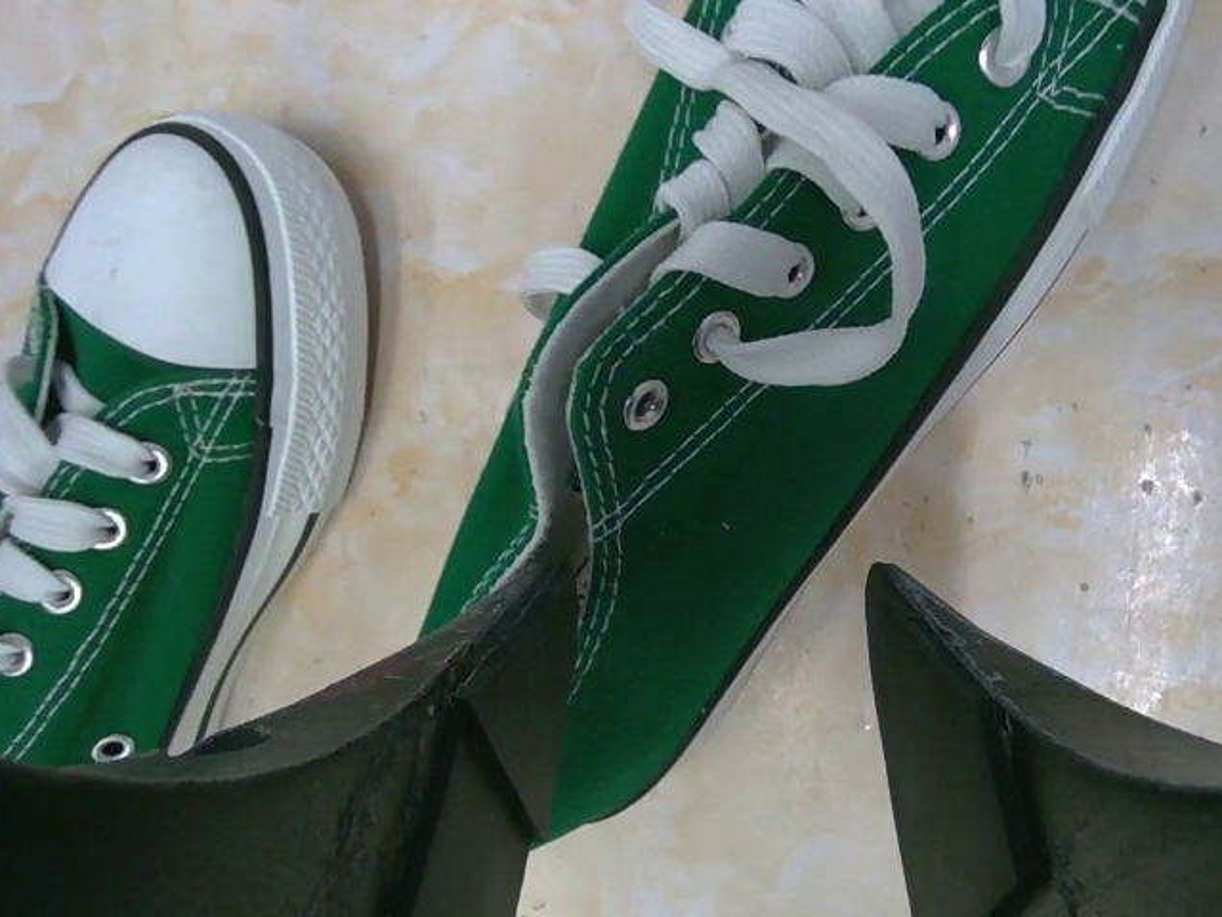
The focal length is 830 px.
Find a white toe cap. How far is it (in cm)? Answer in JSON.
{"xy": [147, 268], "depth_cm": 18.7}
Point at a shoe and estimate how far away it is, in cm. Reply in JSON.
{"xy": [180, 390], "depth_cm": 18.8}
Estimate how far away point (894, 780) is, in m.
0.124
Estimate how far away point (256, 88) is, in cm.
22.5
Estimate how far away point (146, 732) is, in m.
0.203
